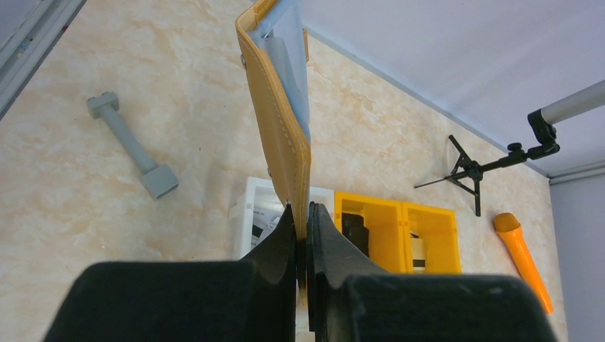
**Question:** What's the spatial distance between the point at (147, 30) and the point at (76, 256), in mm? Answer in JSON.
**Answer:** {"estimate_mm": 314}

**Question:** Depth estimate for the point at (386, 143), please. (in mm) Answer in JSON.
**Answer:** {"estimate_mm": 599}

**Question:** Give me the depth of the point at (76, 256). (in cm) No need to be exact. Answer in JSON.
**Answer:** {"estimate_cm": 33}

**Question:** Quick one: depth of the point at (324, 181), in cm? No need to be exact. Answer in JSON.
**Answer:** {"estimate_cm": 51}

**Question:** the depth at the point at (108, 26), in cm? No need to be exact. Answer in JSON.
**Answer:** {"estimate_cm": 41}

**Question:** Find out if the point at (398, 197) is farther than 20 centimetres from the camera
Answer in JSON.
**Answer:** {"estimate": true}

